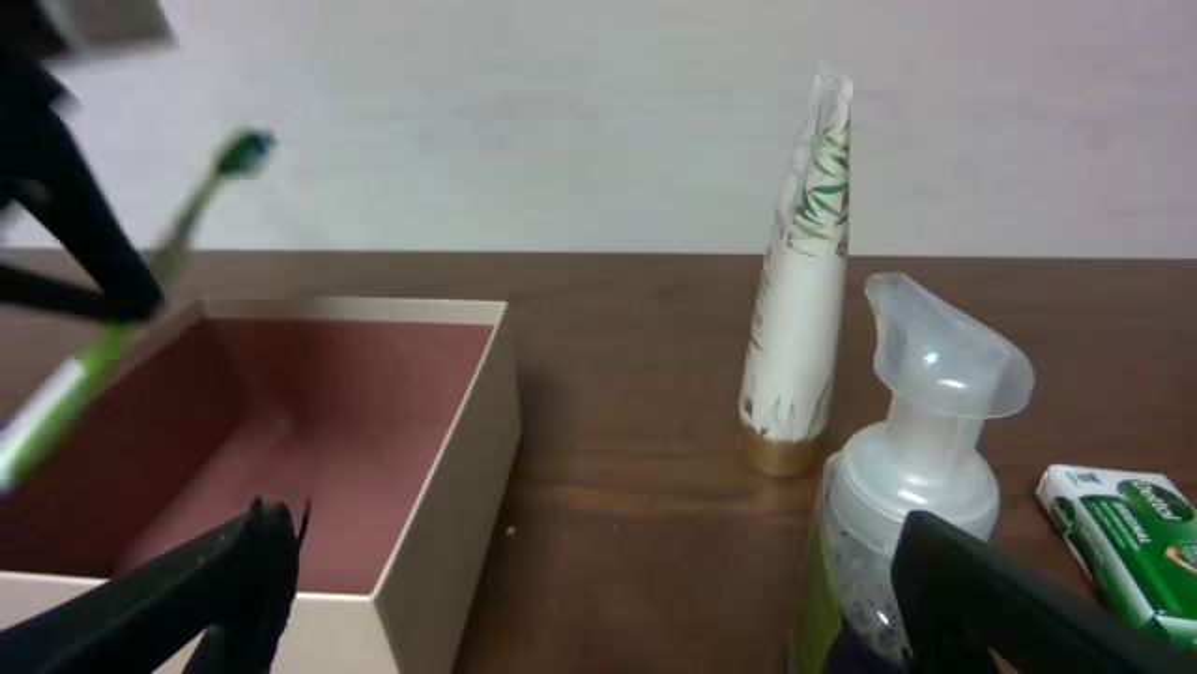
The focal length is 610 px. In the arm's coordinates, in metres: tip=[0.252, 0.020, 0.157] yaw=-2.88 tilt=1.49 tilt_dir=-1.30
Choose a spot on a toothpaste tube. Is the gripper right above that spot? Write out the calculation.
Toothpaste tube: at (1119, 512)
Spot straight below the gripper: below the image
Error right in the image ≈ 0.228 m
Error up in the image ≈ 0.138 m
Image right, in the arm's axes = (cos(yaw), sin(yaw)) = (cos(-2.88), sin(-2.88)) = (-0.966, -0.259)
Image up, in the arm's axes = (-sin(yaw), cos(yaw)) = (0.259, -0.966)
Move = error right × image right + error up × image up = 0.228 × (-0.966, -0.259) + 0.138 × (0.259, -0.966) = (-0.185, -0.192) m
Target = tip + move = (0.252, 0.020) + (-0.185, -0.192) = (0.067, -0.172) m
Distance to move = √((-0.185)² + (-0.192)²) = 0.267 m
Lined up (within 0.02 m)? 0.267 ≥ 0.02, so no
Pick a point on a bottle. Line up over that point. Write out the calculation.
Bottle: at (908, 467)
Spot straight below the gripper: below the image
Error right in the image ≈ 0.081 m
Error up in the image ≈ 0.058 m
Image right, in the arm's axes = (cos(yaw), sin(yaw)) = (cos(-2.88), sin(-2.88)) = (-0.966, -0.259)
Image up, in the arm's axes = (-sin(yaw), cos(yaw)) = (0.259, -0.966)
Move = error right × image right + error up × image up = 0.081 × (-0.966, -0.259) + 0.058 × (0.259, -0.966) = (-0.063, -0.077) m
Target = tip + move = (0.252, 0.020) + (-0.063, -0.077) = (0.189, -0.057) m
Distance to move = √((-0.063)² + (-0.077)²) = 0.099 m
Lined up to begin with (within 0.02 m)? 0.099 ≥ 0.02, so no
